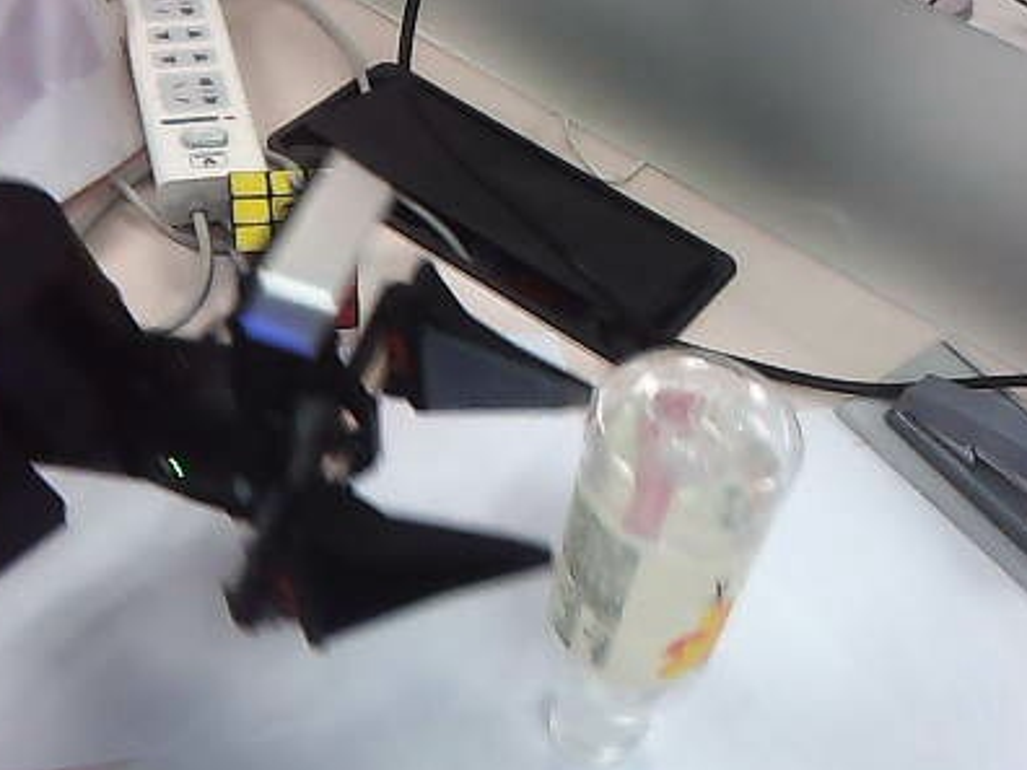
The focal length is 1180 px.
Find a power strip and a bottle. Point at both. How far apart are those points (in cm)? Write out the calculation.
Power strip: at (193, 53), depth ≈ 66.3 cm
Bottle: at (660, 556), depth ≈ 33.8 cm
Difference across the image ≈ 35.2 cm
Depth difference = 66.3 − 33.8 = 32.5 cm
Straight-line distance = √(difference across the image² + depth difference²) = √(35.2² + 32.5²) = 47.9 cm
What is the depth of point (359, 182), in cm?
35.5
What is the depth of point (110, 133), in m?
0.630
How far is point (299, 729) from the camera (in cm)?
48.7
